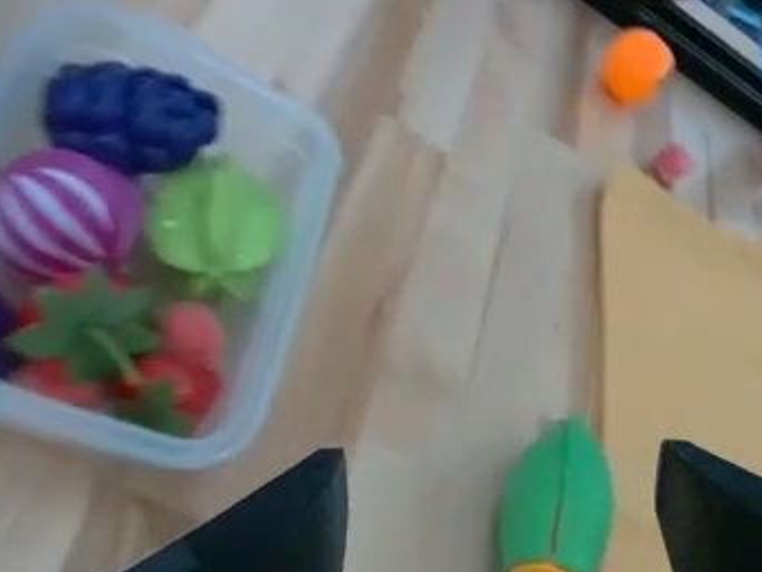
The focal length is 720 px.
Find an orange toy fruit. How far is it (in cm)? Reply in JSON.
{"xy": [639, 60], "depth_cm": 55.0}
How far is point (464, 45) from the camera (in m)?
0.499
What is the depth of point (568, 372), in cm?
38.9
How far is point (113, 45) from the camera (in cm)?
28.1
